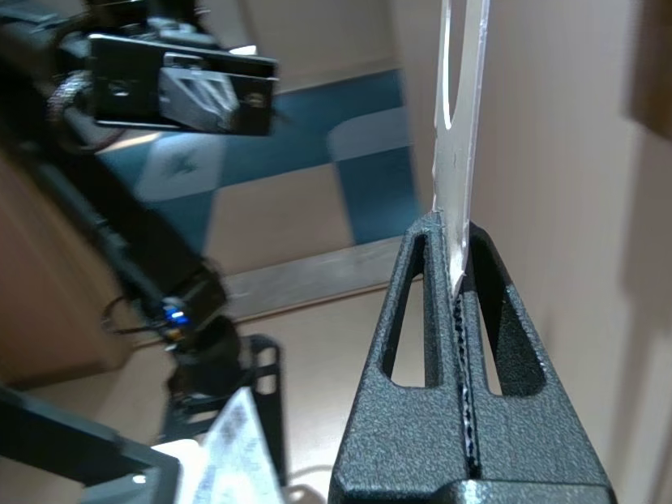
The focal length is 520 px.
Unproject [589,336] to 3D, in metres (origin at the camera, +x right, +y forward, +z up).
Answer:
(0.275, 0.531, -0.092)

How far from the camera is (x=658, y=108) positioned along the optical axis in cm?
30.0

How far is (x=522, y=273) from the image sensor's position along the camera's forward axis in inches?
26.83

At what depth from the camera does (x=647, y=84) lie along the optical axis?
0.30m

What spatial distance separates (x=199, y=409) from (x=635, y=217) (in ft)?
1.64

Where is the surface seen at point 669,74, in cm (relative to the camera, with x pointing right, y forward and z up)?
(19.5, 28.1, 10.4)

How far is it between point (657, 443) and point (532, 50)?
39.2cm

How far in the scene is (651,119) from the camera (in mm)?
329

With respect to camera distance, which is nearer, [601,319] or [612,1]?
[612,1]

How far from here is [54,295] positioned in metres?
1.36

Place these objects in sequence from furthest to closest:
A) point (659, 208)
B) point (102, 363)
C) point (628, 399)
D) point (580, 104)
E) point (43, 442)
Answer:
point (102, 363), point (628, 399), point (580, 104), point (659, 208), point (43, 442)

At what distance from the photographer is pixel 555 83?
45.6 cm

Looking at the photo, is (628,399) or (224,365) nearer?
(628,399)

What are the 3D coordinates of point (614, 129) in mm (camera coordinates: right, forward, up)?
(218, 383, 96)

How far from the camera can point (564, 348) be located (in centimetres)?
61.1

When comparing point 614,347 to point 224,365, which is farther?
point 224,365

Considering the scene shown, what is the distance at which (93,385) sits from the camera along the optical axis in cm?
138.9

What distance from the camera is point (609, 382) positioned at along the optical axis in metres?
0.51

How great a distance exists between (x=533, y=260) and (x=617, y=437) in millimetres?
224

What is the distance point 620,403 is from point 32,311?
134.9cm

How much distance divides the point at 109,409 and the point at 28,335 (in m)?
0.29

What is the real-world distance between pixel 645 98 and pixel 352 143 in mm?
1550

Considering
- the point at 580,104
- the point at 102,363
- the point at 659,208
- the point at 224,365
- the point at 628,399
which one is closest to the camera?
the point at 659,208
